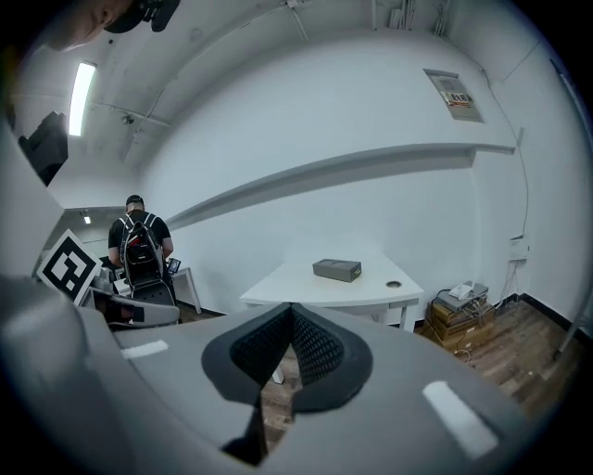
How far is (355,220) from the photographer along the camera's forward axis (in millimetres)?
1029

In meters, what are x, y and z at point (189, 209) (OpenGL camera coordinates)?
(-1.303, 0.318, -1.461)

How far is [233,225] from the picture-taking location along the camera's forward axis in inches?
55.70

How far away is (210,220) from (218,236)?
22.2cm

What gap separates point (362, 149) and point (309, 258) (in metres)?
0.93

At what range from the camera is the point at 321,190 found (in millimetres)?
1085

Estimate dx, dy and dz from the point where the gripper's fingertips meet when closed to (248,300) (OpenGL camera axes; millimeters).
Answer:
(-236, -283, -558)

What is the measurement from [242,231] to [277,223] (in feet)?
1.36

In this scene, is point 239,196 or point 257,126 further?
point 239,196

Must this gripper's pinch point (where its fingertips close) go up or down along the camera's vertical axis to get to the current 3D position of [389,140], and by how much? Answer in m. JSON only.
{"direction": "up", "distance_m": 0.695}

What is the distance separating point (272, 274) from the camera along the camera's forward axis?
0.97m

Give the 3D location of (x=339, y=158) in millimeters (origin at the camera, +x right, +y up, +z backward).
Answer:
(311, 546, -897)

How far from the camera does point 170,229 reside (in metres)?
1.91

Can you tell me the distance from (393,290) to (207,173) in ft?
5.92

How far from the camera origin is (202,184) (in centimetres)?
132.5

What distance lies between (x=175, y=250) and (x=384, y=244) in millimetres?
2887

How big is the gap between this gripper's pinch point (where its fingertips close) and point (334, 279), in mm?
680

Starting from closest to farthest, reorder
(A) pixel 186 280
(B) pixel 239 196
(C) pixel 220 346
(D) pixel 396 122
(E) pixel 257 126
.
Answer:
(C) pixel 220 346, (D) pixel 396 122, (E) pixel 257 126, (B) pixel 239 196, (A) pixel 186 280

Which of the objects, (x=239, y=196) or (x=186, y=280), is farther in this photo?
(x=186, y=280)

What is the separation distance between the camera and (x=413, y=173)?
0.83 meters

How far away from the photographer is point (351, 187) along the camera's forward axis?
100.7cm

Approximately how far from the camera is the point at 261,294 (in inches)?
27.07

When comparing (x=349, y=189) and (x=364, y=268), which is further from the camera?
(x=349, y=189)

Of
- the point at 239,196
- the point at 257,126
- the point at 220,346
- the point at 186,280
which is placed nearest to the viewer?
the point at 220,346

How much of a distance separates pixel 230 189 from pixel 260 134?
561 millimetres

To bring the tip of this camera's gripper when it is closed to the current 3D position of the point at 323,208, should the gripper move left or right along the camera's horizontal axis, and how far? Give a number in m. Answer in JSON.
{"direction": "right", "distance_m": 0.231}

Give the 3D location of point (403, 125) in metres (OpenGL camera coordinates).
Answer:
(0.754, 0.766, -0.682)
